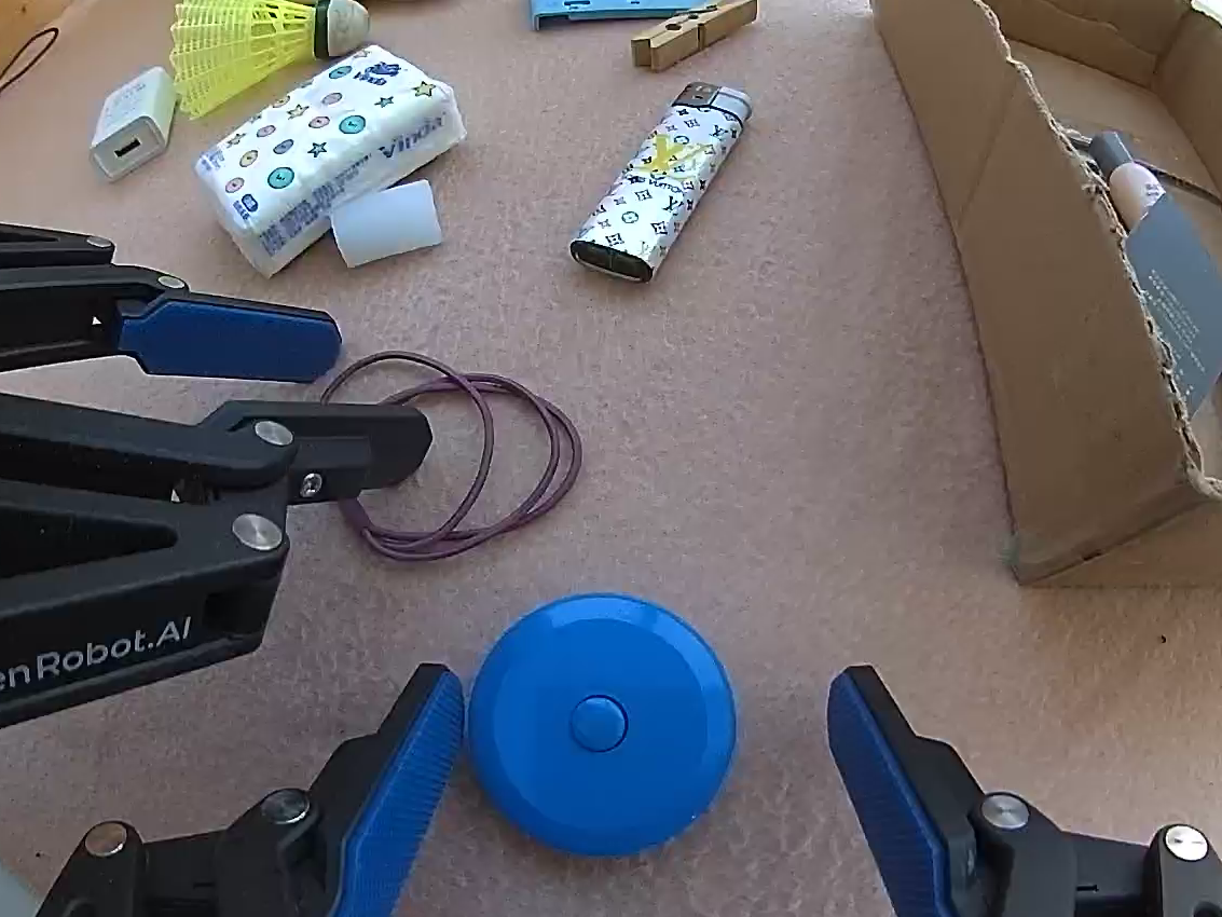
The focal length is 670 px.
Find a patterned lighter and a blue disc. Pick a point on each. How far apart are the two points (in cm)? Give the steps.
Patterned lighter: pixel (636, 223), depth ~ 15.5 cm
Blue disc: pixel (600, 721), depth ~ 11.2 cm
Difference in the image plane ~ 10.7 cm
Depth difference = 15.5 - 11.2 = 4.3 cm
Distance = sqrt(difference in the image plane**2 + depth difference**2) = sqrt(10.7**2 + 4.3**2) = 11.5 cm
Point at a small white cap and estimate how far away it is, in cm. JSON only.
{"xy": [379, 223], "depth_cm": 15.7}
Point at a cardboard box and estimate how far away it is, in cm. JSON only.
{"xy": [1014, 29], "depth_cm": 20.4}
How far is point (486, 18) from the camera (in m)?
0.211
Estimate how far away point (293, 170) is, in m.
0.145
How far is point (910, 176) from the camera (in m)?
0.177
